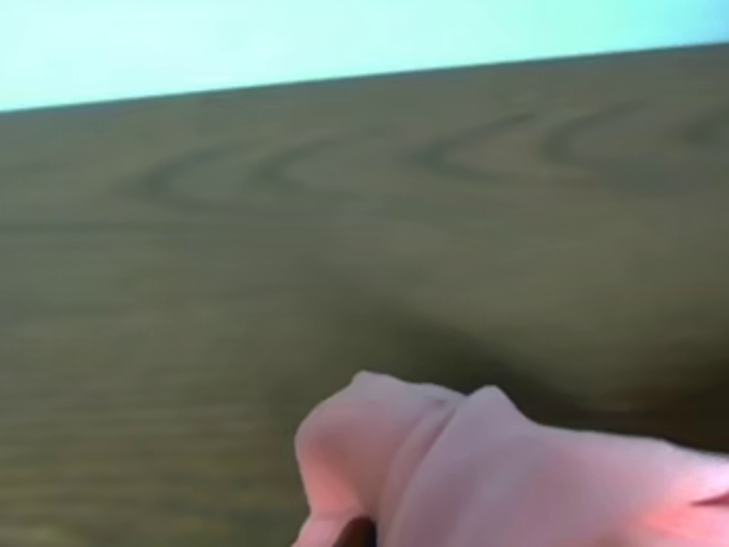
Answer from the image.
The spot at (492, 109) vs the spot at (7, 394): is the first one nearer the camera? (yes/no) No.
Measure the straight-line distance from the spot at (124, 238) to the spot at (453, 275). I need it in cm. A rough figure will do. 22 centimeters.
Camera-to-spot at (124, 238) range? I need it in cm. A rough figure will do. 47 centimeters.
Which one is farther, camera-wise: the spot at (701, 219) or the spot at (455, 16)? The spot at (455, 16).
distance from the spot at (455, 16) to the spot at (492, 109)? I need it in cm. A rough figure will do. 8 centimeters.
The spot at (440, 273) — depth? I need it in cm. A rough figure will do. 44 centimeters.
